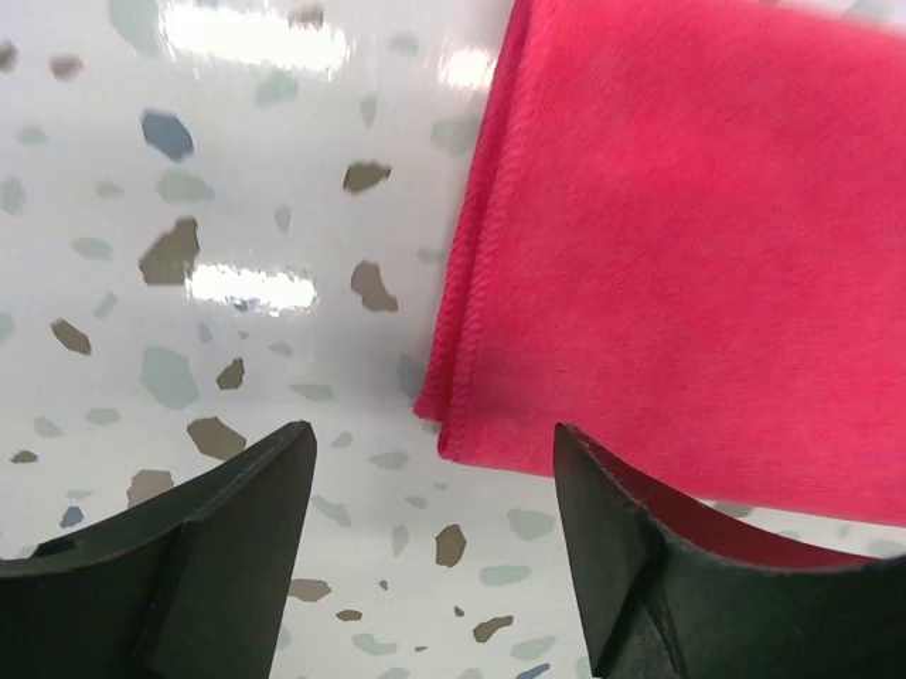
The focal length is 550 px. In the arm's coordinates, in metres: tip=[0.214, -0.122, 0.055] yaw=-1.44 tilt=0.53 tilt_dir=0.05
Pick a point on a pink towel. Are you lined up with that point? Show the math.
Pink towel: pixel (677, 272)
Going straight down, the gripper lands at: (430, 380)
Offset right in the picture ≈ 0.079 m
Offset up in the picture ≈ 0.037 m
Picture right, in the arm's axes = (cos(yaw), sin(yaw)) = (cos(-1.44), sin(-1.44)) = (0.130, -0.991)
Picture up, in the arm's axes = (-sin(yaw), cos(yaw)) = (0.991, 0.130)
Move = offset right · picture right + offset up · picture up = 0.079 · (0.130, -0.991) + 0.037 · (0.991, 0.130) = (0.047, -0.073) m
Goal = tip + move = (0.214, -0.122) + (0.047, -0.073) = (0.261, -0.195) m
Distance to move = √(0.047² + (-0.073)²) = 0.087 m
Lined up (within 0.02 m)? 0.087 ≥ 0.02, so no
